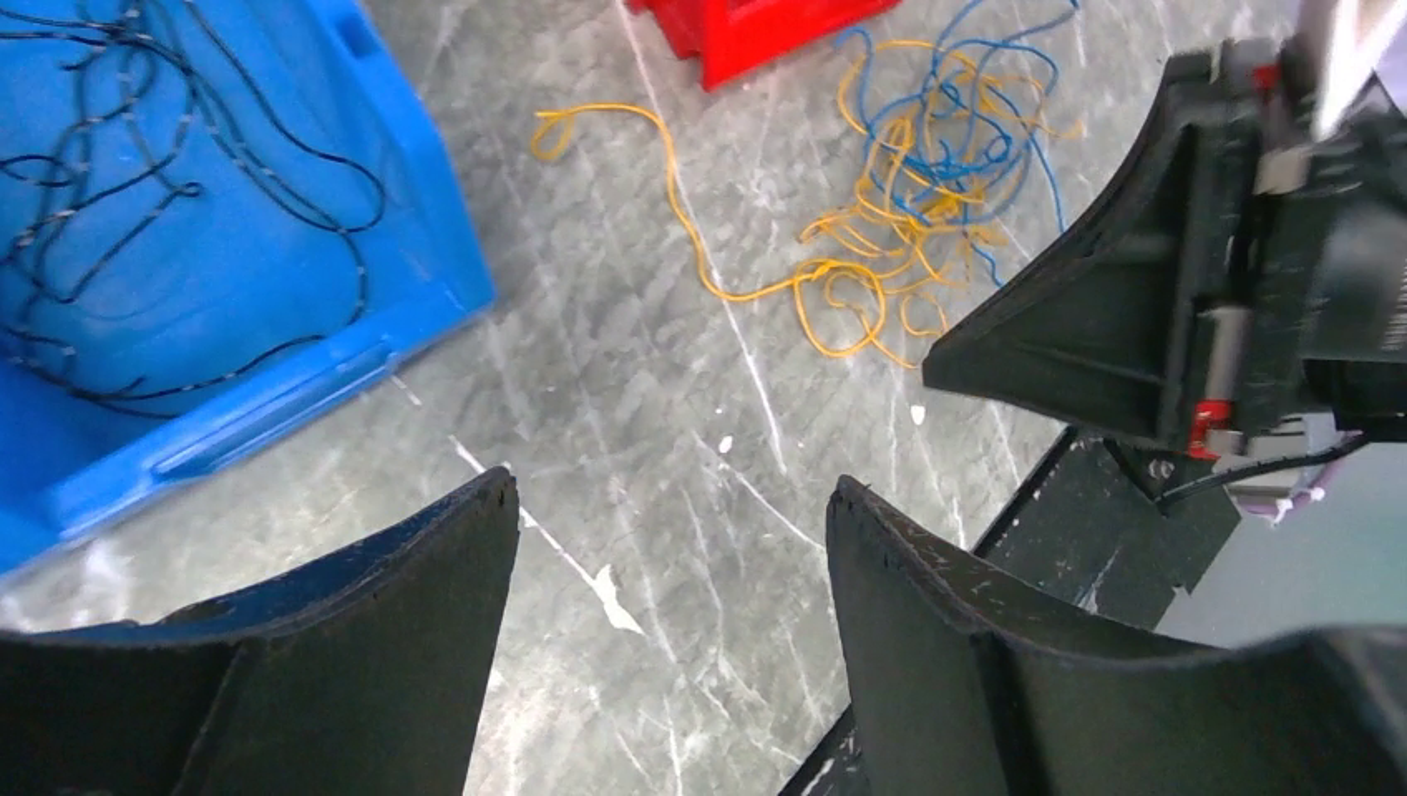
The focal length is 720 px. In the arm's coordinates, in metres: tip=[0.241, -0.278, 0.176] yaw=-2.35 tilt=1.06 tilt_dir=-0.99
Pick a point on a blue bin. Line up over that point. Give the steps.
Blue bin: at (231, 281)
Where the gripper would land: (550, 492)
Offset right in the picture ~ -0.120 m
Offset up in the picture ~ 0.075 m
Picture right, in the arm's axes = (cos(yaw), sin(yaw)) = (cos(-2.35), sin(-2.35)) = (-0.703, -0.711)
Picture up, in the arm's axes = (-sin(yaw), cos(yaw)) = (0.711, -0.703)
Move = offset right * picture right + offset up * picture up = -0.120 * (-0.703, -0.711) + 0.075 * (0.711, -0.703) = (0.138, 0.033) m
New position = tip + move = (0.241, -0.278) + (0.138, 0.033) = (0.379, -0.245) m
Length of the move = sqrt(0.138**2 + 0.033**2) = 0.142 m
Lined up already (within 0.02 m)? 0.142 >= 0.02, so no
